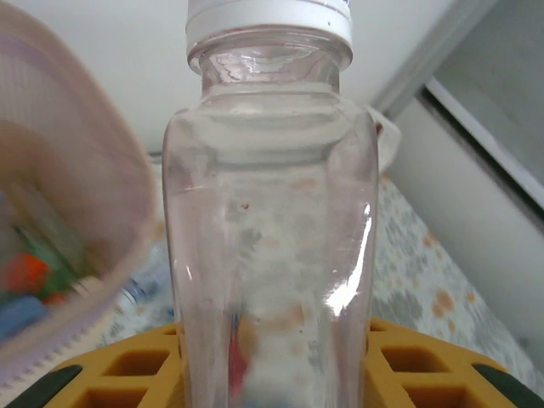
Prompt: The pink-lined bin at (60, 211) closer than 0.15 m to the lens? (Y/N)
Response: N

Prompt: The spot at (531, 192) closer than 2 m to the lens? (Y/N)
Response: Y

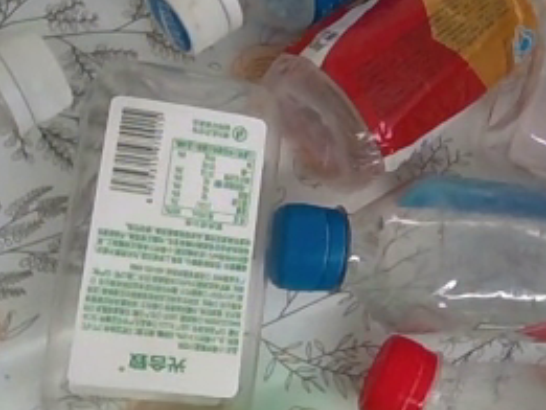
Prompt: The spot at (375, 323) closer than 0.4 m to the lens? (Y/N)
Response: Y

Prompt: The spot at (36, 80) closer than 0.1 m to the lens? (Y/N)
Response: N

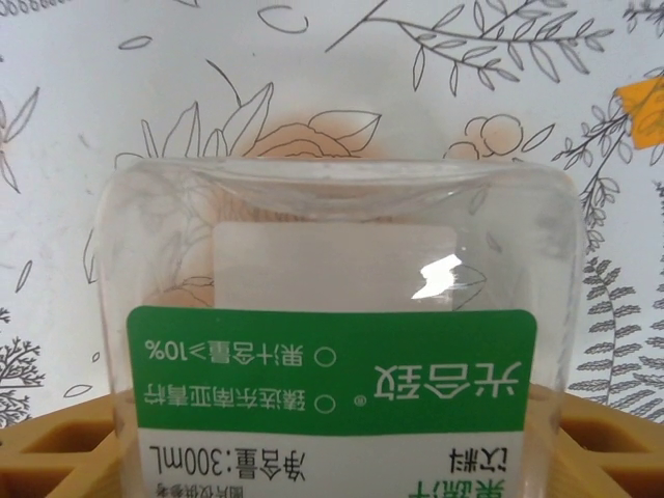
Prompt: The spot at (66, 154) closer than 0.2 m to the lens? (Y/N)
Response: Y

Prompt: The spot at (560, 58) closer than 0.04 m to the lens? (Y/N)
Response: N

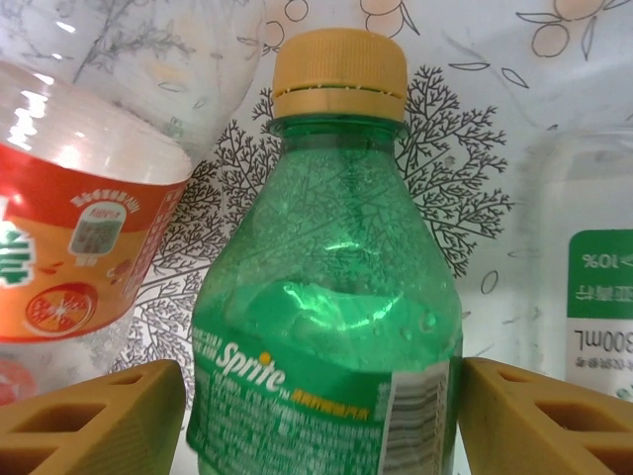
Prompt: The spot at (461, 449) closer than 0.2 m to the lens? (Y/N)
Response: Y

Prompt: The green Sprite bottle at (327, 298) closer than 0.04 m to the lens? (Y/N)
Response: N

